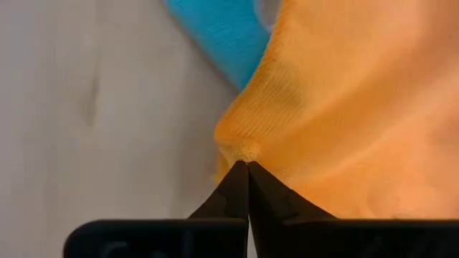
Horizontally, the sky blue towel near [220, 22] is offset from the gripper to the left.
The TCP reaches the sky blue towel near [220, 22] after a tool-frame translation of 1.5 cm left, 6.6 cm up and 3.8 cm forward.
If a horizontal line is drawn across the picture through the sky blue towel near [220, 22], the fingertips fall below it.
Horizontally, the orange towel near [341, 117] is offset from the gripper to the right.
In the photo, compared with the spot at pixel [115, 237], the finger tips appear higher.
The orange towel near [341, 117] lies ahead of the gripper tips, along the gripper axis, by 1 inch.
